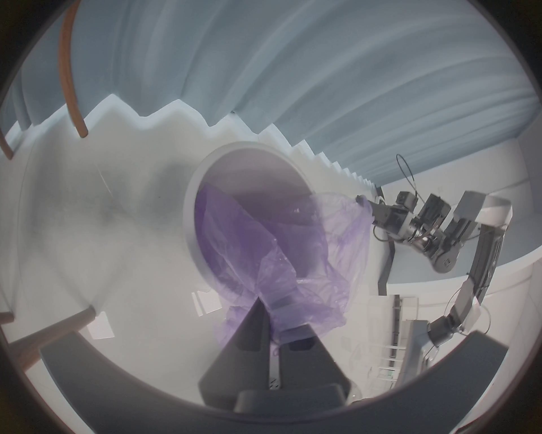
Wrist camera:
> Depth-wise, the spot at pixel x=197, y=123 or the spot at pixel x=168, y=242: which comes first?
the spot at pixel x=168, y=242
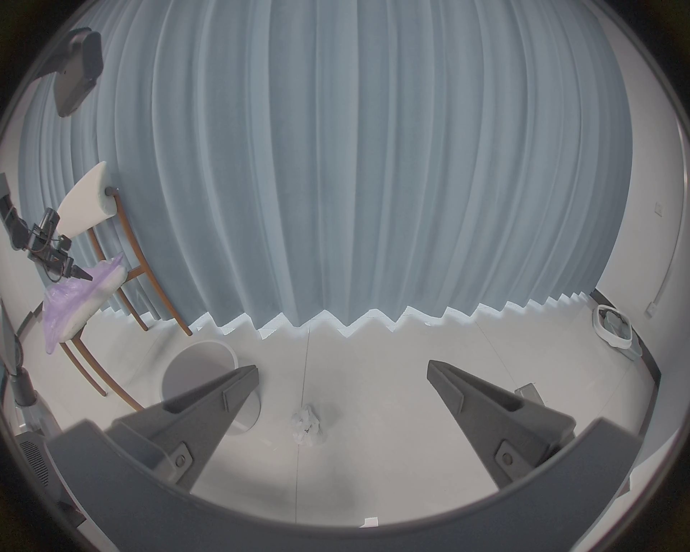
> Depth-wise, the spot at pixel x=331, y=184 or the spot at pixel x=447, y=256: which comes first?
the spot at pixel x=331, y=184
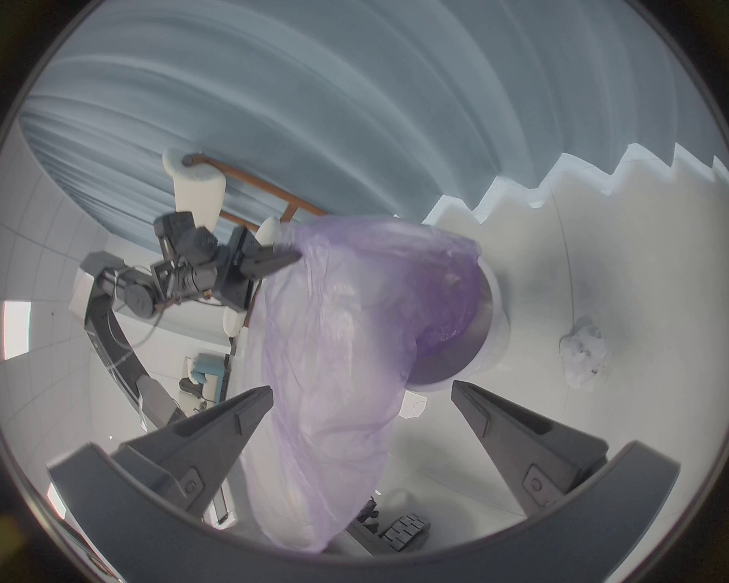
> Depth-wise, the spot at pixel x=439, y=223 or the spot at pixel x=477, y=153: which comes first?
the spot at pixel x=477, y=153
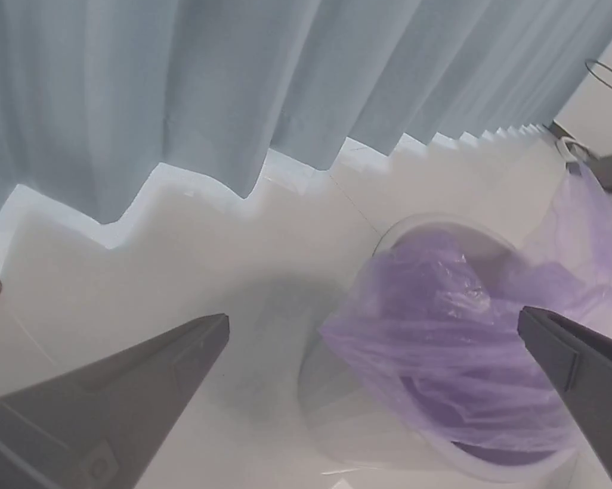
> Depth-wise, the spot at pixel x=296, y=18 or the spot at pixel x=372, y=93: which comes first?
the spot at pixel x=296, y=18
